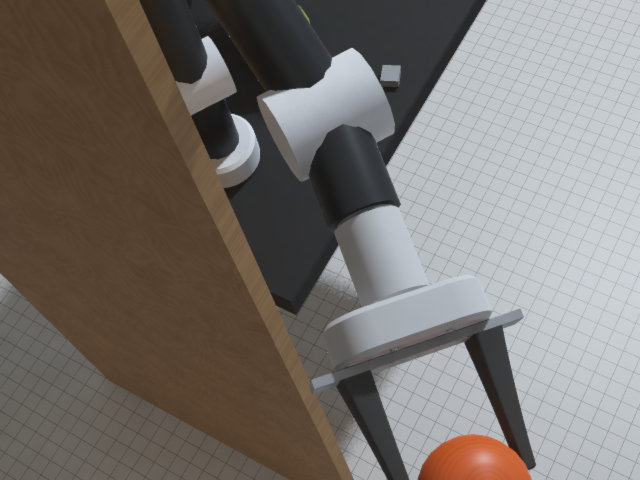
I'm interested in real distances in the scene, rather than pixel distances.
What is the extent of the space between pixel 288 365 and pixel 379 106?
1.457ft

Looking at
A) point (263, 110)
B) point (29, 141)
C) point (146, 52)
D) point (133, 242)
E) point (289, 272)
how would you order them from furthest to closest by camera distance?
point (289, 272)
point (133, 242)
point (29, 141)
point (263, 110)
point (146, 52)

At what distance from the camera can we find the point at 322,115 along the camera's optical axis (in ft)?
1.75

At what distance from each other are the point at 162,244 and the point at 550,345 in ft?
3.49

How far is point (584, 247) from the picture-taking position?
69.01 inches

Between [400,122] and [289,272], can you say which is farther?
[400,122]

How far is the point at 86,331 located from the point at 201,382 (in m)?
0.25

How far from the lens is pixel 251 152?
0.95 meters

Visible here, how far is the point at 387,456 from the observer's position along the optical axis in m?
0.49

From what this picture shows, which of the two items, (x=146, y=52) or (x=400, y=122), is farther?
(x=400, y=122)

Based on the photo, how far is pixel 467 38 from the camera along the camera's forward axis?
203.5cm

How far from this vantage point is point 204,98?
855mm

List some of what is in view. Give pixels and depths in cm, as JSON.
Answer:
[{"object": "block", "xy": [390, 75], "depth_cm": 100.0}]

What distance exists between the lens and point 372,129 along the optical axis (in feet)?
1.80

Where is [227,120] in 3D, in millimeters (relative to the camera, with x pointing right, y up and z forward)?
(-93, 120, 915)

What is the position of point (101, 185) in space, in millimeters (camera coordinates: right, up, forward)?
(-175, 44, 731)

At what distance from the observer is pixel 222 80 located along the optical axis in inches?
33.49

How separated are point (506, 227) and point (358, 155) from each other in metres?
1.31
